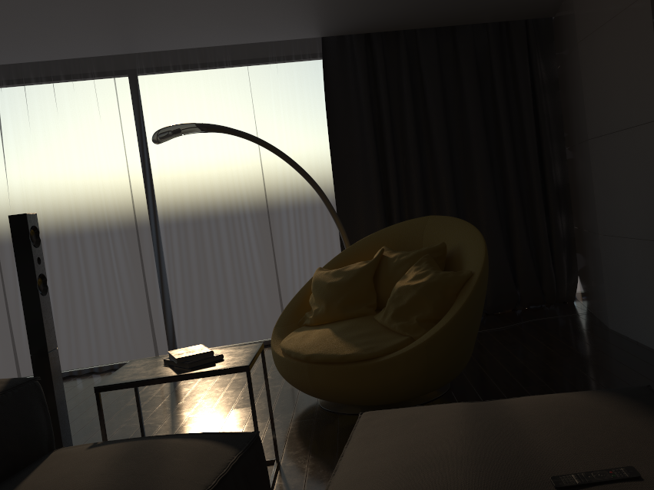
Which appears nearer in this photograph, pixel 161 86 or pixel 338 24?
pixel 338 24

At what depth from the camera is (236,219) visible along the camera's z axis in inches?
235

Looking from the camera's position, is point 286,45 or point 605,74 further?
point 286,45

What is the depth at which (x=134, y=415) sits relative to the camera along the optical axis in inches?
173

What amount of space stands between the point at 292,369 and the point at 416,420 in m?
1.74

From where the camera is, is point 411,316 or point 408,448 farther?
point 411,316

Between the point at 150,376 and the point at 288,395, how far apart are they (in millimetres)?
1669

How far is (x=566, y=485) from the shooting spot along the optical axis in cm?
153

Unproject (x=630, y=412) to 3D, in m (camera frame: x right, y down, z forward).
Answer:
(0.91, 0.51, 1.96)

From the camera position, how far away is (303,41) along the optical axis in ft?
19.5

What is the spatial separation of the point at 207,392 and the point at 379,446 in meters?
2.89

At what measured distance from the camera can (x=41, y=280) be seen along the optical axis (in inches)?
118

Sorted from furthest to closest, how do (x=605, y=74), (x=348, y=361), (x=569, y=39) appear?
(x=569, y=39) → (x=605, y=74) → (x=348, y=361)

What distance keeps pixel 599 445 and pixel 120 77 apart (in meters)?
5.16

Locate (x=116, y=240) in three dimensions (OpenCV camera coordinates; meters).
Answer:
(-1.75, -0.04, 5.87)

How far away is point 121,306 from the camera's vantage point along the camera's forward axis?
5937 mm

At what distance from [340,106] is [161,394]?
2643 millimetres

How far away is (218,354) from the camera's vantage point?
2.91 meters

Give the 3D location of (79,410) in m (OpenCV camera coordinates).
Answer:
(-1.64, 1.11, 4.74)

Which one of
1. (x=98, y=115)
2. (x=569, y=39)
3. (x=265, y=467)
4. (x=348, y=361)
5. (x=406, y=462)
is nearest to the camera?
(x=406, y=462)

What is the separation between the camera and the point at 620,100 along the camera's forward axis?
4080mm

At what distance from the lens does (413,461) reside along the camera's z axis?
1819 millimetres

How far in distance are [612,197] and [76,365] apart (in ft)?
14.7
